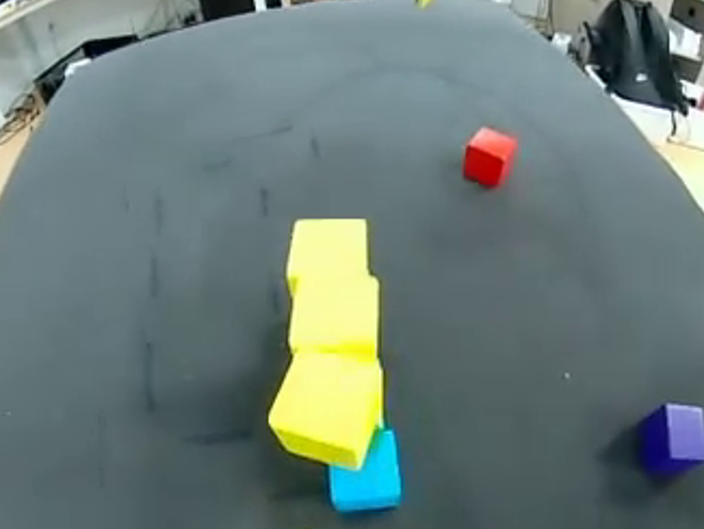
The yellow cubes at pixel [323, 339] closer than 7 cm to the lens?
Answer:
no
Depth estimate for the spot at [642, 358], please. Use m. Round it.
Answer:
0.24
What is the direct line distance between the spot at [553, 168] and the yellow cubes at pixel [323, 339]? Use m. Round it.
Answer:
0.29
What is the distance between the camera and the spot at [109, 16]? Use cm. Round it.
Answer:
246
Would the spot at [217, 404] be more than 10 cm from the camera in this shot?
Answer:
yes
